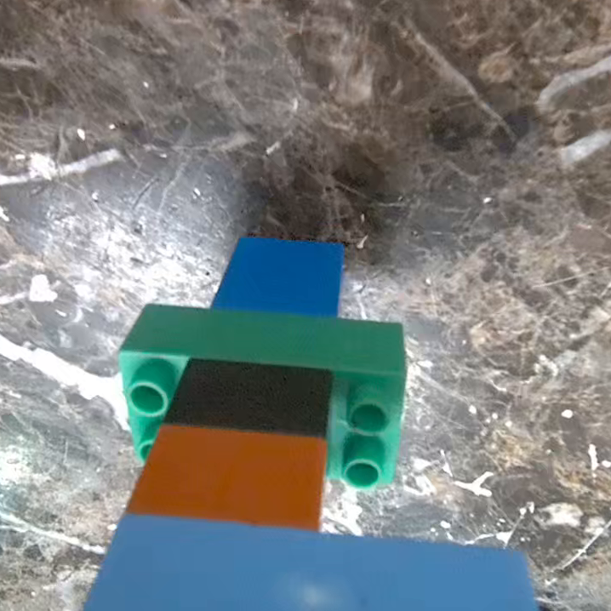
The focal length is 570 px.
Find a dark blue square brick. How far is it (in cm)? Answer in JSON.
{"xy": [283, 275], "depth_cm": 15.7}
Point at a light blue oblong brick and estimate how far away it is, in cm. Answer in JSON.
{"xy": [313, 607], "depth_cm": 8.0}
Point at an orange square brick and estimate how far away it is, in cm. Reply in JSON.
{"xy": [232, 475], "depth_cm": 10.0}
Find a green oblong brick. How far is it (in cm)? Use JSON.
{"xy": [258, 334], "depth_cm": 13.3}
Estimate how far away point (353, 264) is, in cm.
17.7
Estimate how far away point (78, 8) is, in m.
0.151
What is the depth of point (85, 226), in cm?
17.8
